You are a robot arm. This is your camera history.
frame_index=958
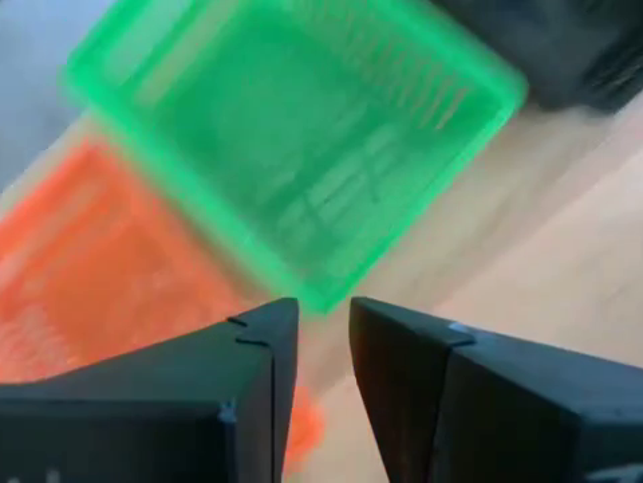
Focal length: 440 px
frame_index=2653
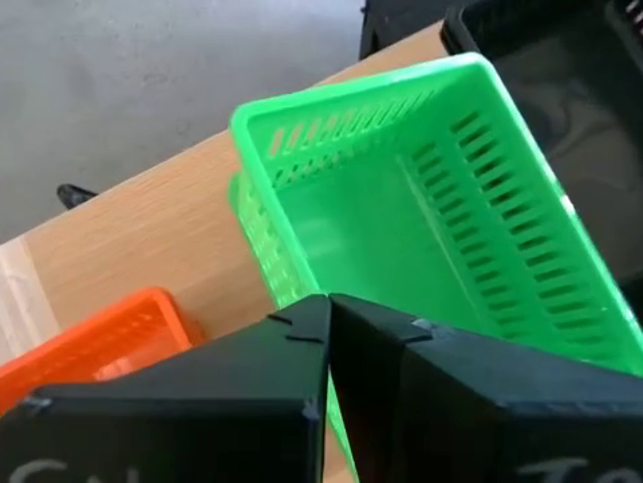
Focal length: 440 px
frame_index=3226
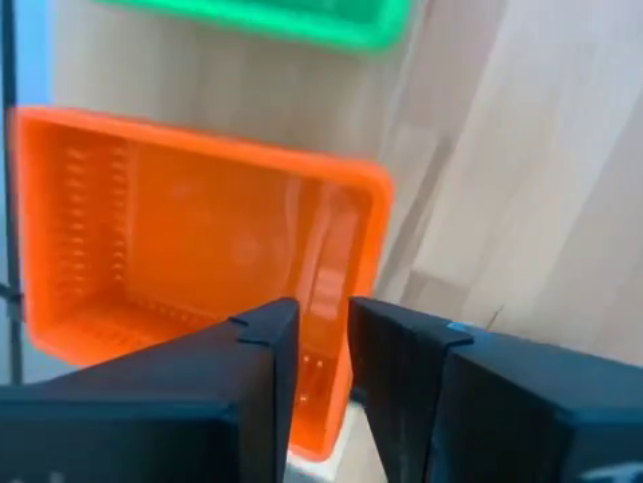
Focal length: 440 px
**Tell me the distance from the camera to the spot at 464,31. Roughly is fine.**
~308 millimetres

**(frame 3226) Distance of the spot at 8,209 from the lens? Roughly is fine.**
~1538 millimetres

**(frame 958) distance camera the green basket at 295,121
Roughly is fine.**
~226 millimetres

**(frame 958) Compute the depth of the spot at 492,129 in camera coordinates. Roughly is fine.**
~176 millimetres

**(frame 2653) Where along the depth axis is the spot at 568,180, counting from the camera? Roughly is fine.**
~242 millimetres

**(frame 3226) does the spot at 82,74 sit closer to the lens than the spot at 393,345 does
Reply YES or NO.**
NO

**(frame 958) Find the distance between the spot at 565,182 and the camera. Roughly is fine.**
~365 millimetres

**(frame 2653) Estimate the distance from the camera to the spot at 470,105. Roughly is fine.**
~189 millimetres

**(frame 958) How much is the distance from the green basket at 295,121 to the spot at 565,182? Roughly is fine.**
~252 millimetres

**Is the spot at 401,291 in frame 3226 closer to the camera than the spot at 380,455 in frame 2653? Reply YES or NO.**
NO

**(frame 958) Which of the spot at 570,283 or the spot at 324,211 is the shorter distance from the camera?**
the spot at 324,211

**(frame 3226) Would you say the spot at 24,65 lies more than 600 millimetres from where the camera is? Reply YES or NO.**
YES

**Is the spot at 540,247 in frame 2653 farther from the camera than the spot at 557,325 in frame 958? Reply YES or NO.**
NO

